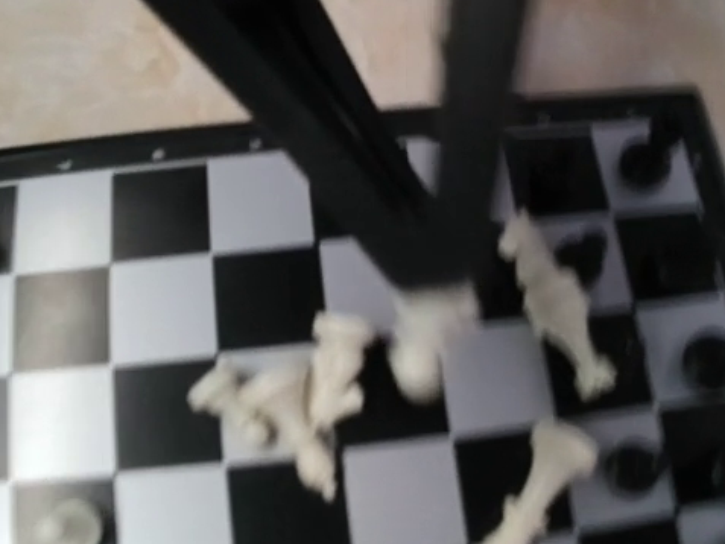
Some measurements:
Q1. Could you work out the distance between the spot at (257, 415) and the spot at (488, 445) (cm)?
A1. 6.6 cm

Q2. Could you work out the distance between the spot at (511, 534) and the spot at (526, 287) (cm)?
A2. 7.1 cm

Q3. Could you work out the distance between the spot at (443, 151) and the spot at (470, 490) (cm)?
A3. 12.5 cm

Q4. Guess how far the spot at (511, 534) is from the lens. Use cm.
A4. 19.9 cm

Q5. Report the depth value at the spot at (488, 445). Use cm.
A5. 21.8 cm

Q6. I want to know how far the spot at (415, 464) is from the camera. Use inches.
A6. 8.5 in

